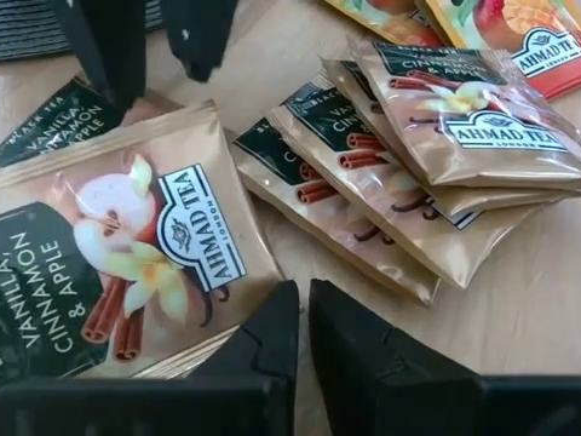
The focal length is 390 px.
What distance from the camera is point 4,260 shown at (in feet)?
0.287

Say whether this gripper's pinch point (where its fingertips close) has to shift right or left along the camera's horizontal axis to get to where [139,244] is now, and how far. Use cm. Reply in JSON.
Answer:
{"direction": "left", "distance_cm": 3.9}

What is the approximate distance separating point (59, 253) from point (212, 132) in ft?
0.159

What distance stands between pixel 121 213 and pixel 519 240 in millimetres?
105

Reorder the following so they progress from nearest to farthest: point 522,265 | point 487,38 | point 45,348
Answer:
point 45,348 → point 522,265 → point 487,38

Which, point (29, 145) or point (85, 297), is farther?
point (29, 145)

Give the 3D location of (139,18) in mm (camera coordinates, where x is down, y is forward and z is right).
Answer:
(-55, 106, -42)

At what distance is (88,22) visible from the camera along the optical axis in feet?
0.286

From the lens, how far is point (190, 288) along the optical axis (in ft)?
0.309

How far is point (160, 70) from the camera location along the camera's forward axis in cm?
13.1

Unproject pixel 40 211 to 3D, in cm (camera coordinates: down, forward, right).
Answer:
(-0.2, 9.0, -6.1)

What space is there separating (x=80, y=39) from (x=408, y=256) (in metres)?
0.097

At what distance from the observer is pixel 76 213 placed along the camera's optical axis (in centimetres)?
9.1

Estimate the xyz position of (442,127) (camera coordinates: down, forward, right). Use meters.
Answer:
(-0.023, 0.101, 0.038)

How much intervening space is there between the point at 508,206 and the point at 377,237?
0.107 ft

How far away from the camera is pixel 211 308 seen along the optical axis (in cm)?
9.5

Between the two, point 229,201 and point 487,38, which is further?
point 487,38

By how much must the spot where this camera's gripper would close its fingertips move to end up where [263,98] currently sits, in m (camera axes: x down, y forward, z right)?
(-0.059, 0.017, -0.011)

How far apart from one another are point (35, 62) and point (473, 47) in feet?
0.505

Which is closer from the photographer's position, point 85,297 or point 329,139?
point 85,297

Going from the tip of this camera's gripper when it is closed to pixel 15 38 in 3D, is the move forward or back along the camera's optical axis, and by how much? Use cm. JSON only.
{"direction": "forward", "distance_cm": 2.5}

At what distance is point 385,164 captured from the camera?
107 millimetres

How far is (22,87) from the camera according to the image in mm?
127

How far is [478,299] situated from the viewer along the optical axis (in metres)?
0.103

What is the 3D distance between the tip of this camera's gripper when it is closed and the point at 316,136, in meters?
0.044

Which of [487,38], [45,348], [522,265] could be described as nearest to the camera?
[45,348]

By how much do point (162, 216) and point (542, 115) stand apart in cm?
10.9
